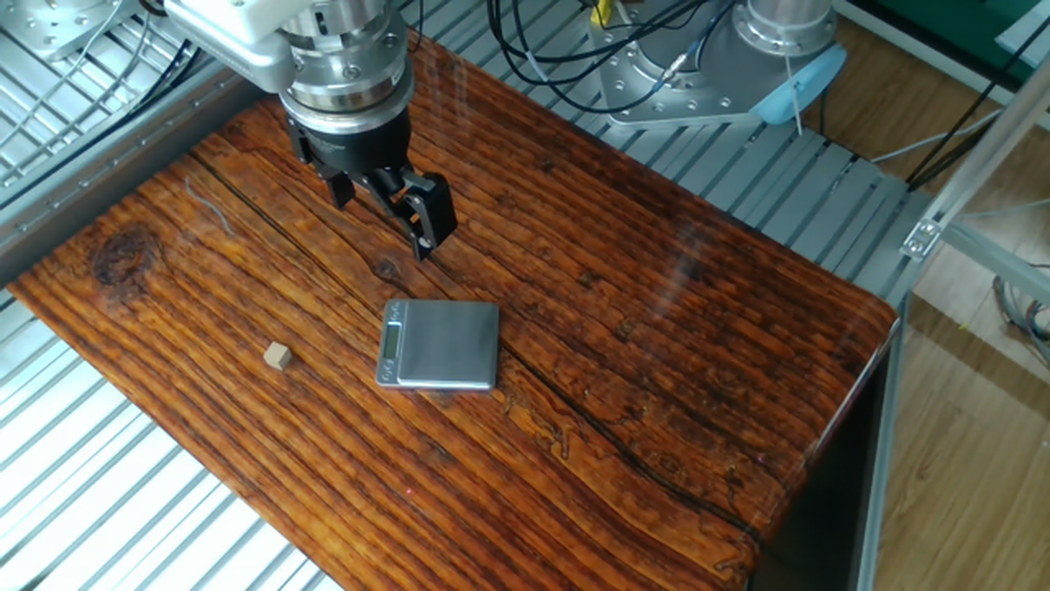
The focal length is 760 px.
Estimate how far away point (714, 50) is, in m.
0.902
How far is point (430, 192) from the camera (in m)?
0.543
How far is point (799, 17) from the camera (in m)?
0.788
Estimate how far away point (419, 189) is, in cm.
53.8
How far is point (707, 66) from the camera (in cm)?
92.4
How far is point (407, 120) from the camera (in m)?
0.533
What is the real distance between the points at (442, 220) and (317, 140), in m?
0.114
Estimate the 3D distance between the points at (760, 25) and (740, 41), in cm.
3.5
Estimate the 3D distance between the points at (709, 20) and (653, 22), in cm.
8.3
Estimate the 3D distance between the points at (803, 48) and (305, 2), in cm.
59.8
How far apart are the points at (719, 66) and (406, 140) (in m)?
0.513
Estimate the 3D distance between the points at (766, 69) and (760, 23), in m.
0.055
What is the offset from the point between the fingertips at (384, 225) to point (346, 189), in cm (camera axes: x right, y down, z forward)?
-3.3, -3.1, 0.3
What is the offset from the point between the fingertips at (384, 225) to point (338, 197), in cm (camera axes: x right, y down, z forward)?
-3.9, -2.4, 0.0
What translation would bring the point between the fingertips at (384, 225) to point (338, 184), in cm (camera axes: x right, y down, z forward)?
-3.7, -3.4, -1.0
